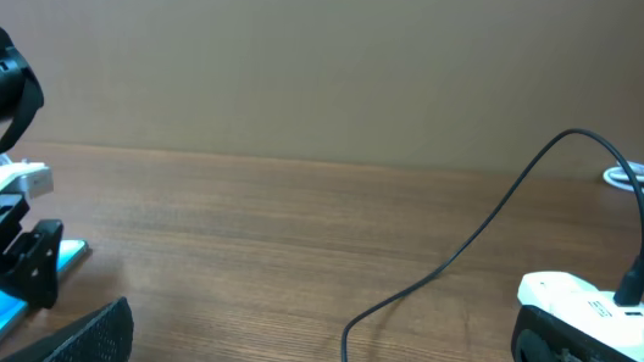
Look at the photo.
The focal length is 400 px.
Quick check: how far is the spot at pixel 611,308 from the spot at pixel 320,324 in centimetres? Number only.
21.1

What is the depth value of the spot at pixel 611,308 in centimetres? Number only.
26.5

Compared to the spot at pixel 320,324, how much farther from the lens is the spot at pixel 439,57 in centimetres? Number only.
21.3

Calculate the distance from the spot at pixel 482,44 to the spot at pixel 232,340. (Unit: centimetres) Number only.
47.2

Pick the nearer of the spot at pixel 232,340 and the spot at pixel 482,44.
spot at pixel 232,340

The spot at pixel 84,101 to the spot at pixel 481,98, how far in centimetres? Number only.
63.9

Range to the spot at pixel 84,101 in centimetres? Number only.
66.8

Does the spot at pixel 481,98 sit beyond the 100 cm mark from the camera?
no

